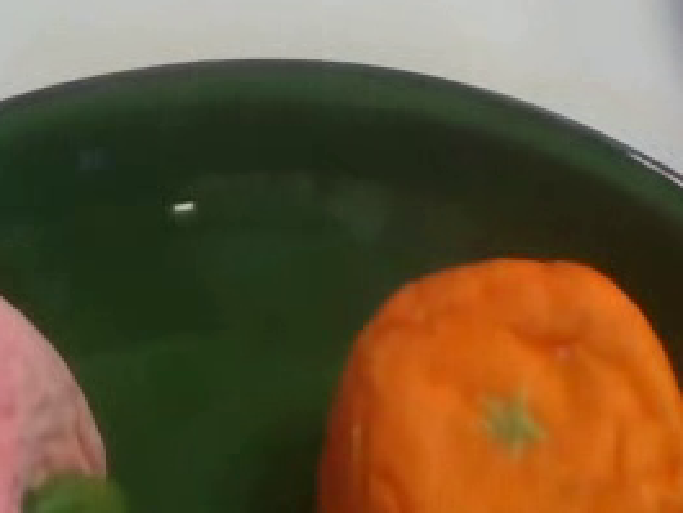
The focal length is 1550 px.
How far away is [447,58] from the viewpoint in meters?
0.311

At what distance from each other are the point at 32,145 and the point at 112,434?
0.166ft

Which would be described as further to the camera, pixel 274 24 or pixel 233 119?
pixel 274 24

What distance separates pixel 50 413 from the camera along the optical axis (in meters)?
0.224

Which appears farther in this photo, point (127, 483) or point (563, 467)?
point (127, 483)

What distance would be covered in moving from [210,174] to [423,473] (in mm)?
83

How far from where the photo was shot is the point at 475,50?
12.29 inches

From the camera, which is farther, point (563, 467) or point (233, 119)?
point (233, 119)

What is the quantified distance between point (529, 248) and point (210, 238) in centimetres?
5.6

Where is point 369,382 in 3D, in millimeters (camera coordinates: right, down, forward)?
(4, 18, 221)

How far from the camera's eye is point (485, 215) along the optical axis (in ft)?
0.892

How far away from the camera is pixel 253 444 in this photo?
263 mm

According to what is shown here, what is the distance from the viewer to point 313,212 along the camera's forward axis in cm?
27.6

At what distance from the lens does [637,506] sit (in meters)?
0.211

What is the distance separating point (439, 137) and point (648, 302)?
4.5 centimetres

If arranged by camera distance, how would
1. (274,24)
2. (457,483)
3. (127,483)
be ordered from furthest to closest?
(274,24), (127,483), (457,483)

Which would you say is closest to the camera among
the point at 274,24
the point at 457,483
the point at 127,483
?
the point at 457,483

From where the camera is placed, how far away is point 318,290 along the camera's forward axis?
275mm

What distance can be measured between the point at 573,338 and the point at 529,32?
11.0 cm

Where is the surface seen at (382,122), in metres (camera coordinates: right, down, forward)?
(0.007, -0.023, 0.269)

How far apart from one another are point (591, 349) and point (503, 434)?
1.8cm

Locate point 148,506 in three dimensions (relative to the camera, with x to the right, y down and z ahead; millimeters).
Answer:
(-32, 42, 258)

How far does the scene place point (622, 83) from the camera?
30.8 centimetres
